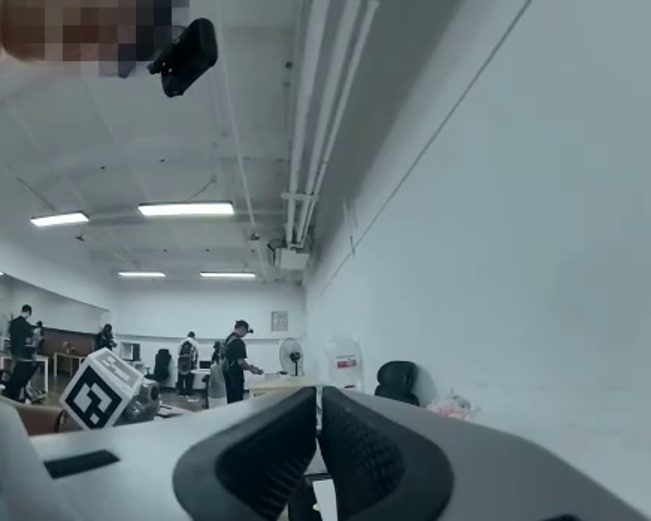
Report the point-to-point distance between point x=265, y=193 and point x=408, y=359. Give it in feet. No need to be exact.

Roughly 11 ft in a straight line.

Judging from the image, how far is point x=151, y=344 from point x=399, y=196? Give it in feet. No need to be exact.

Close to 21 ft.

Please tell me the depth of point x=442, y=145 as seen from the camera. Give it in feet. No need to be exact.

Maybe 3 ft.

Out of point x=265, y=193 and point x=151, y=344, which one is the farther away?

Point x=151, y=344 is farther.

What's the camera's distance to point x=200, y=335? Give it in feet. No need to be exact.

About 15 ft.

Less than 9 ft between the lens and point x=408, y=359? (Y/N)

Y

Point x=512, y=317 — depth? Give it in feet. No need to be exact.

I'd estimate 2 ft.

